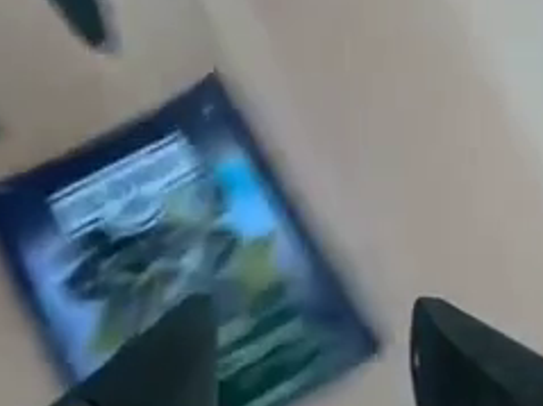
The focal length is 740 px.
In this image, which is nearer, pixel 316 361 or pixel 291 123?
pixel 316 361

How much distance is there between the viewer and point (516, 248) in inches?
6.81

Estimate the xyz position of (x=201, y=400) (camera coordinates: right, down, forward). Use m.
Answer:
(-0.009, 0.024, 0.089)

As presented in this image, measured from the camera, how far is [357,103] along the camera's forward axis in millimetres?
184

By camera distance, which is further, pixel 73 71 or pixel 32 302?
pixel 73 71

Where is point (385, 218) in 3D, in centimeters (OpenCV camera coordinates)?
(2.6, 0.4, 17.4)

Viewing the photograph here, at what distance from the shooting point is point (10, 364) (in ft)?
0.517

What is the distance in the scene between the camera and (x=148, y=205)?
171mm

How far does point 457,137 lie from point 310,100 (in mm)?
37

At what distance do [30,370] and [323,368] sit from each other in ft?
0.208

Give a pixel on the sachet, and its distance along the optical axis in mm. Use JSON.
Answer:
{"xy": [160, 250], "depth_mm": 167}

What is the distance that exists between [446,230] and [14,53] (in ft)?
0.373

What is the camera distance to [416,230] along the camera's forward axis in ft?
0.568

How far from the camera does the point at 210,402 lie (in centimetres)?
9.9

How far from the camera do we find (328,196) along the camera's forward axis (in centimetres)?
17.5

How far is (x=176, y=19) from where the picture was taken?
7.45 inches
